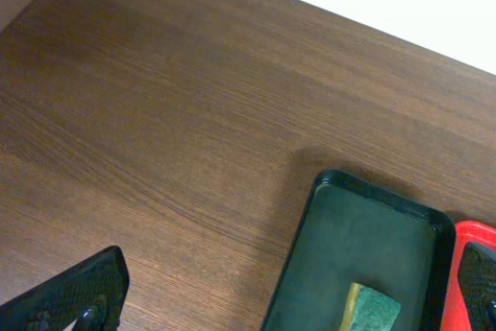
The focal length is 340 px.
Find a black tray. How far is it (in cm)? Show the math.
Location: (374, 240)
Edge pixels: (292, 247), (443, 301)
Apparent span = √((443 − 292)² + (301 − 247)²) = 160 px
True span ≈ 18.8 cm
Distance from the camera = focal length × true span / apparent span = 340 × 18.8 / 160 = 40.0 cm
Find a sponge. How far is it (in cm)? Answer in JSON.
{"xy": [372, 309], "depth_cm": 38.2}
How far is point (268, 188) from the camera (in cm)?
45.3
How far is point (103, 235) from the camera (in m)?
0.401
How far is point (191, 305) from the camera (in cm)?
38.3
